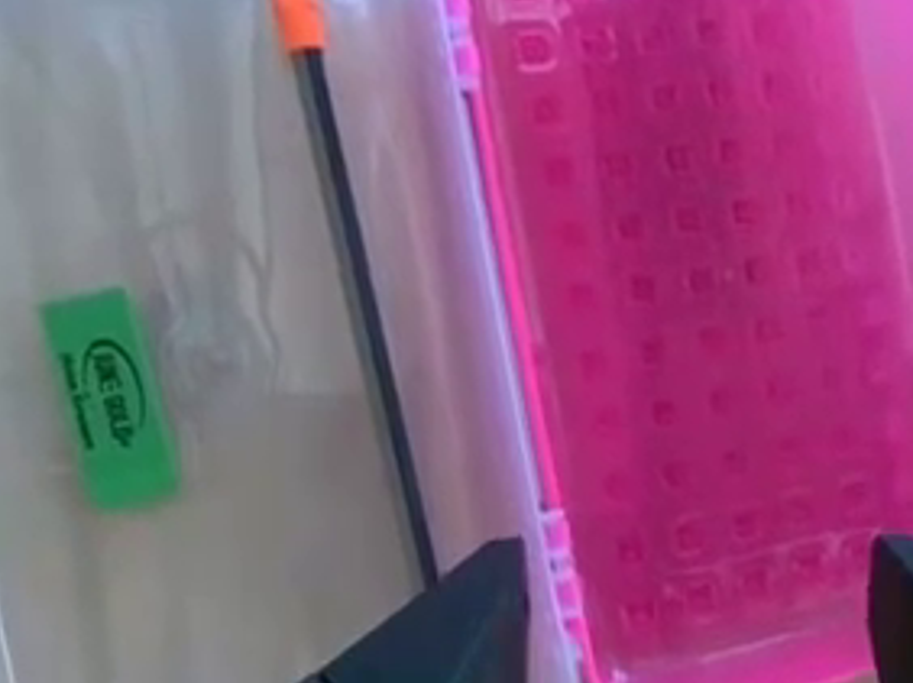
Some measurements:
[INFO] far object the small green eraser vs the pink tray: pink tray
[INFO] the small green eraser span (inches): 2
